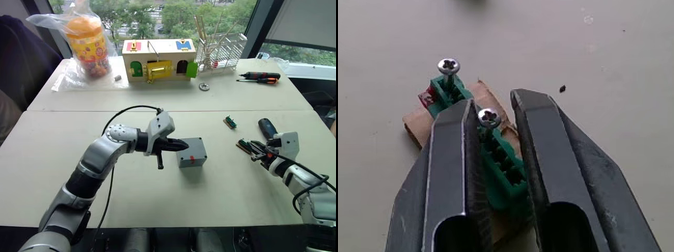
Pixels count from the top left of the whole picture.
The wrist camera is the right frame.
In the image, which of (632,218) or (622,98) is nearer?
(632,218)

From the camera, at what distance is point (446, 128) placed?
0.087 m

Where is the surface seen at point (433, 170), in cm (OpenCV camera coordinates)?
(-1.3, 0.8, 7.4)

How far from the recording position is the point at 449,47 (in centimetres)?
14.3

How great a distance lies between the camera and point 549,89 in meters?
0.136

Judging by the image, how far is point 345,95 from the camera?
0.429 ft

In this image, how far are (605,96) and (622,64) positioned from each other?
0.015m

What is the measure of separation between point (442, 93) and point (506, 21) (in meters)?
0.049

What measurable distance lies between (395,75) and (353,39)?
2.3 cm

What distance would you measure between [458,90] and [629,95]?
2.32 inches

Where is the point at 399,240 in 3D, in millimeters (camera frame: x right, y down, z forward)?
(-17, 18, 64)

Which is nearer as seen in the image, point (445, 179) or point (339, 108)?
point (445, 179)

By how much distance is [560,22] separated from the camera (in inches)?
5.81

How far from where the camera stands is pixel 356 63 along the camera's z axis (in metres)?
0.136

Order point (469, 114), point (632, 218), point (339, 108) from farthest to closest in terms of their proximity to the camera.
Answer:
1. point (339, 108)
2. point (469, 114)
3. point (632, 218)

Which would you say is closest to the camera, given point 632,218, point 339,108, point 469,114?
point 632,218

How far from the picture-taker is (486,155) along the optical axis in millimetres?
107

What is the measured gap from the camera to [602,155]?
0.075 m

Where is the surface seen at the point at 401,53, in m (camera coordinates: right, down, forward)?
(-0.037, -0.026, 0.140)

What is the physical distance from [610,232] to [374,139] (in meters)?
0.084

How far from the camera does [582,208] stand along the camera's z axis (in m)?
0.067

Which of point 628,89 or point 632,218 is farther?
point 628,89

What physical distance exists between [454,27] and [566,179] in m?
0.093
